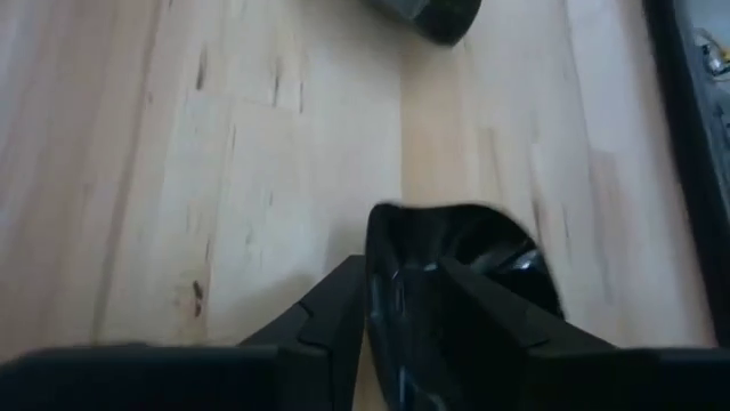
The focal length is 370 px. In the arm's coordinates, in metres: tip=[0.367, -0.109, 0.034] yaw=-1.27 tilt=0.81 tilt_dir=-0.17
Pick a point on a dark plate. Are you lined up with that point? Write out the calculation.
Dark plate: at (408, 246)
Spot straight below the gripper: (379, 277)
Error right in the picture ≈ 0.011 m
Error up in the picture ≈ 0.011 m
Picture right, in the arm's axes = (cos(yaw), sin(yaw)) = (cos(-1.27), sin(-1.27)) = (0.296, -0.955)
Picture up, in the arm's axes = (-sin(yaw), cos(yaw)) = (0.955, 0.296)
Move = error right × picture right + error up × picture up = 0.011 × (0.296, -0.955) + 0.011 × (0.955, 0.296) = (0.014, -0.007) m
Target = tip + move = (0.367, -0.109) + (0.014, -0.007) = (0.381, -0.116) m
Length of the move = √(0.014² + (-0.007)²) = 0.016 m
Lined up (within 0.02 m)? 0.016 < 0.02, so yes
